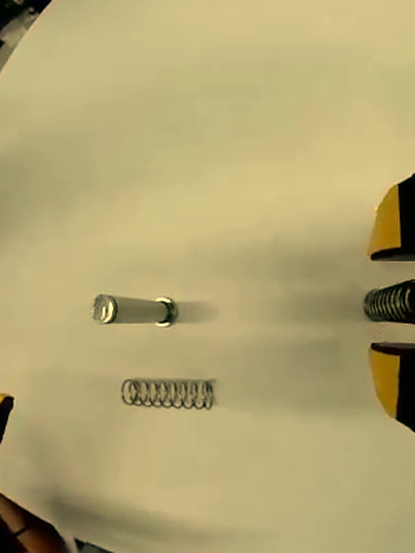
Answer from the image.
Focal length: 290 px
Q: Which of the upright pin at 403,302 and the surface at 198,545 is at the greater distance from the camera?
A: surface at 198,545
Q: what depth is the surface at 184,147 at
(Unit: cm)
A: 18
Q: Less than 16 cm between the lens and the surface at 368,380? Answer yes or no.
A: yes
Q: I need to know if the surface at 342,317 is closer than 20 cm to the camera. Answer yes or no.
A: yes
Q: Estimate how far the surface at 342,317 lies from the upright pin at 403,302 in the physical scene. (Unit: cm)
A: 5
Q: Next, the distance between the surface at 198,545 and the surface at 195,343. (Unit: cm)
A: 15
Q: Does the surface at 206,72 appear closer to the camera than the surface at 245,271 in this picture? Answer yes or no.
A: no
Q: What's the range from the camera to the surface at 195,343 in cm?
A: 16
